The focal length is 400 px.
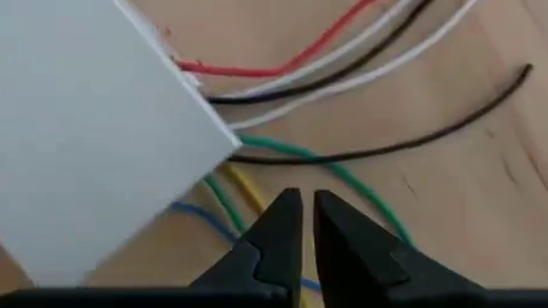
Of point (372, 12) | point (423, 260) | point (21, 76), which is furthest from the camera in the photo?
point (372, 12)

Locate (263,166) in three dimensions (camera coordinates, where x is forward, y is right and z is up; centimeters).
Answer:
(12.9, -0.3, -0.4)

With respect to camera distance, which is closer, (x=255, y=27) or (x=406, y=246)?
(x=406, y=246)

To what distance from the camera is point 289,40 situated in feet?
0.420

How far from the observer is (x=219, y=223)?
0.427ft

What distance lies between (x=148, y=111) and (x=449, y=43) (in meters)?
0.097

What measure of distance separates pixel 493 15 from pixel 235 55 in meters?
0.085

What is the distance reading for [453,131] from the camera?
12.9 cm

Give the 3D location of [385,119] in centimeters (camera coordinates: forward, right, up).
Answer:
(12.9, 3.6, 1.1)

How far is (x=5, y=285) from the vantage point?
0.132m

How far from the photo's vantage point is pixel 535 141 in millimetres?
129

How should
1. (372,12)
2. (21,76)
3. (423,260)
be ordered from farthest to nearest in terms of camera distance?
(372,12)
(21,76)
(423,260)

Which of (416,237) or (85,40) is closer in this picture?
(85,40)

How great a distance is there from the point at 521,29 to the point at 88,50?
0.427 feet

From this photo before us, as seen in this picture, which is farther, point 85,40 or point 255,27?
point 255,27

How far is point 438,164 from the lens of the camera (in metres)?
0.129

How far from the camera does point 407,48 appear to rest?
0.128 metres

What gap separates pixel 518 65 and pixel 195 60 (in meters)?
0.105

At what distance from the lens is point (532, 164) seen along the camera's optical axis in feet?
0.423

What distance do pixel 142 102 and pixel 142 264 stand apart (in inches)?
2.53

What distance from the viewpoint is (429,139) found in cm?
12.8

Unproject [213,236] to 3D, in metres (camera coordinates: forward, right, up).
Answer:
(0.131, -0.020, -0.027)
